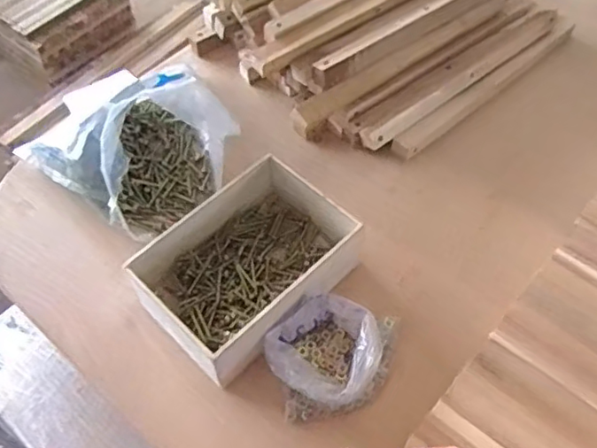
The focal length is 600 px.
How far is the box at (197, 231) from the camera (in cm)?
59.8
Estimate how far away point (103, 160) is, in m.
0.618
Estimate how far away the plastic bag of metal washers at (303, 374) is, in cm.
55.7
